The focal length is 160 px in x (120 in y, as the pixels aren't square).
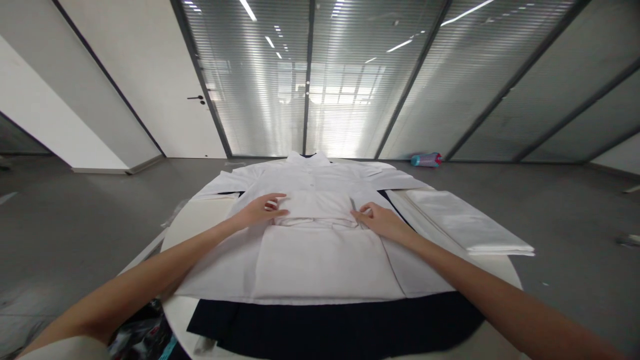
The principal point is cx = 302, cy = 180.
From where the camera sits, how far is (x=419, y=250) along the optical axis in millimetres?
277

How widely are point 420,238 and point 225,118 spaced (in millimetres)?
3521

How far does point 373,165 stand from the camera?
2.143 feet

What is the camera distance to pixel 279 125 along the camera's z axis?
476.4 cm

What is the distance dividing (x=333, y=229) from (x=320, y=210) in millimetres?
64

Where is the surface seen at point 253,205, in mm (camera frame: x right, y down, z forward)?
(-105, 73, 342)

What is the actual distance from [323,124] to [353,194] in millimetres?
4356

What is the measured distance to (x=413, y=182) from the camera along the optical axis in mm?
581

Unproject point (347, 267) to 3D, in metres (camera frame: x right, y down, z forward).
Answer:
(0.081, 0.202, 0.276)

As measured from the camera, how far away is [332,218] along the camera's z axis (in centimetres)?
38.5

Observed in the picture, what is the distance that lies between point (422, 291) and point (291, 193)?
357 mm

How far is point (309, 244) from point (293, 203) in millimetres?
135

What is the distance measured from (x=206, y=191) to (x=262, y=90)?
396.5 cm

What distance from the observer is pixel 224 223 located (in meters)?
0.302

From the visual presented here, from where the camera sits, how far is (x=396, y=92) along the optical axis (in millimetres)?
3179

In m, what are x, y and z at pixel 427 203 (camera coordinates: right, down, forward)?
(0.346, 0.085, 0.436)

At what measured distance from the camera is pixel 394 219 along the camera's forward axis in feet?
1.066

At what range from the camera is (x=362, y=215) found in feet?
1.210
